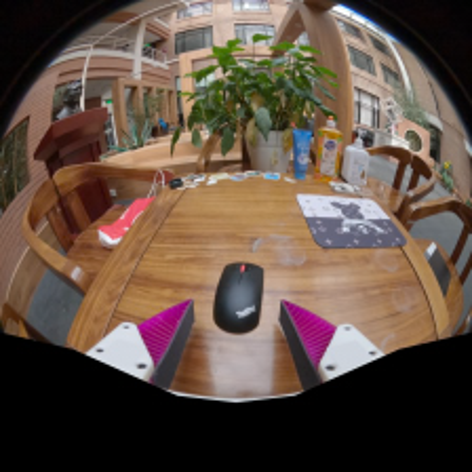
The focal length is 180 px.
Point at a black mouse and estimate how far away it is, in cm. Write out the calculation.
Pixel: (239, 298)
Endpoints: (215, 295), (261, 300)
Apparent size = sqrt((261 - 215)**2 + (300 - 295)**2) = 46 px
Actual size ~ 5.4 cm
Distance from the camera = focal length * actual size / apparent size = 180 * 5.4 / 46 = 21.1 cm
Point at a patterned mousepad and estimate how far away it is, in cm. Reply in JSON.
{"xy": [333, 222], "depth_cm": 35.0}
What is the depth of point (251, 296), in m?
0.202
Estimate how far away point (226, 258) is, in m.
0.289
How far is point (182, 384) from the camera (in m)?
0.136
